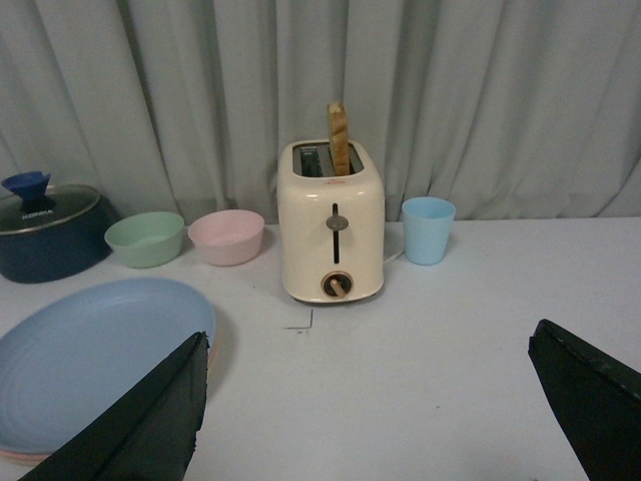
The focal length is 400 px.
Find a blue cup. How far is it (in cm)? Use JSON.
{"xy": [422, 246], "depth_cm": 58.4}
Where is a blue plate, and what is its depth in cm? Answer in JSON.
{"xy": [76, 355], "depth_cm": 44.6}
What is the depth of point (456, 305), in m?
0.519
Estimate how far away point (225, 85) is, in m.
0.574
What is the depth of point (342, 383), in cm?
41.1
